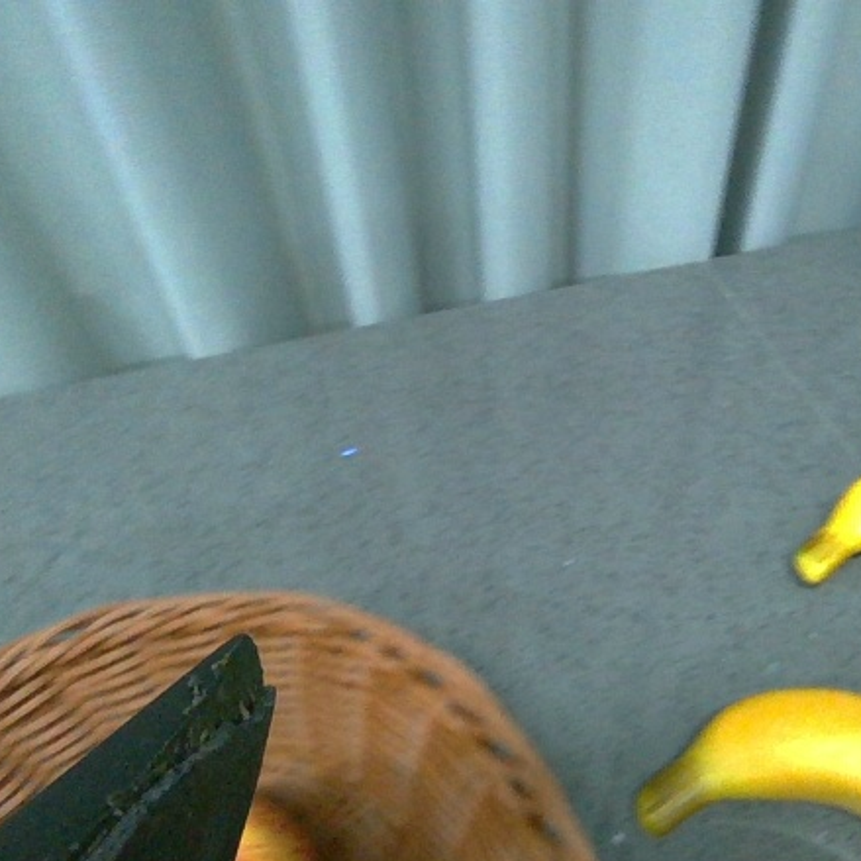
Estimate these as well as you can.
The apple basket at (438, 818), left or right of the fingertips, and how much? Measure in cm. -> left 3.0
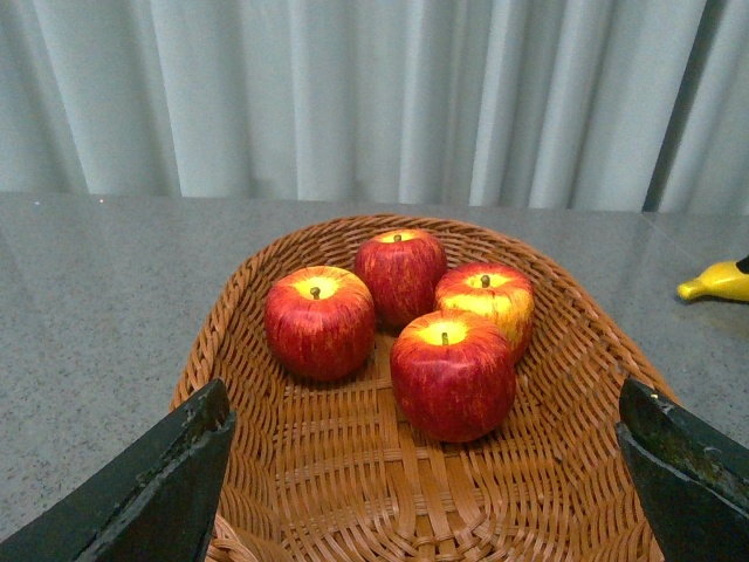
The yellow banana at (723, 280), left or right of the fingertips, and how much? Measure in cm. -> right 30.9
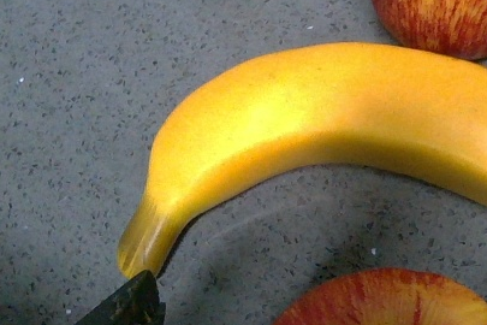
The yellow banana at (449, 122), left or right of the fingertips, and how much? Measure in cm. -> right 3.2
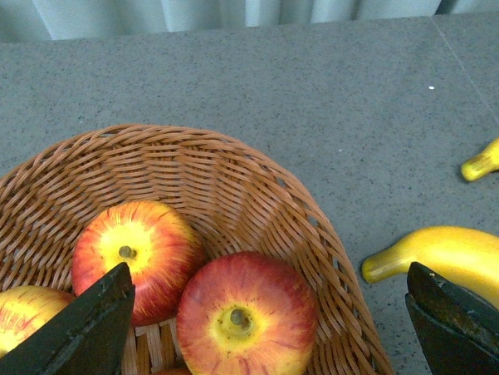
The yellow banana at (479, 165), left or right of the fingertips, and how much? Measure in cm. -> right 19.1
